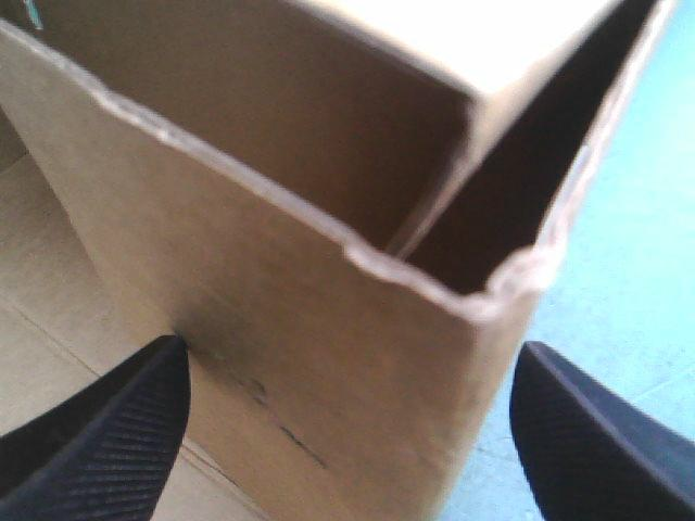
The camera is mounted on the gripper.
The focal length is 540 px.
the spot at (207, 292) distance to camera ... 9.8 cm.
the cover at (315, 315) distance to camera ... 7.8 cm.
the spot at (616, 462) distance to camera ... 8.0 cm.
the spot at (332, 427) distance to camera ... 10.3 cm.
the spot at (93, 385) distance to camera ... 9.4 cm.
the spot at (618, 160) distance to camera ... 30.2 cm.
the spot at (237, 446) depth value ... 16.1 cm.
